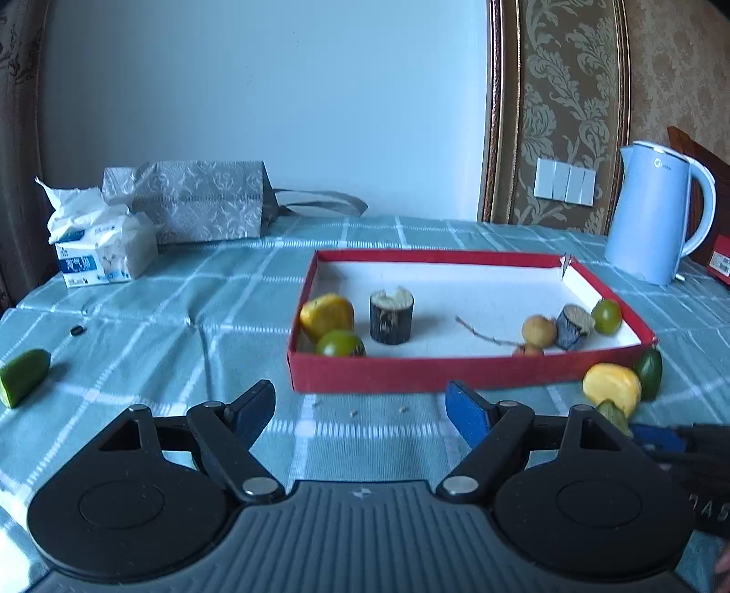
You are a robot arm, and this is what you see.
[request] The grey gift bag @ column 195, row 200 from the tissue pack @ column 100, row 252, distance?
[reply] It comes to 0.174 meters.
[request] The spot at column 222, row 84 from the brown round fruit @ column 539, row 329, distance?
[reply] It comes to 0.801 meters.
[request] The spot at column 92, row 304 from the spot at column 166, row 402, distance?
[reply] It comes to 0.223 meters.
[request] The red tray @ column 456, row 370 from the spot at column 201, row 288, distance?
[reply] It comes to 0.286 meters.
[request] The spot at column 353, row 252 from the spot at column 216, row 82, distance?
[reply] It comes to 0.617 meters.
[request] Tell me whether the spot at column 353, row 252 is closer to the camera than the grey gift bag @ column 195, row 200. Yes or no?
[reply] Yes.
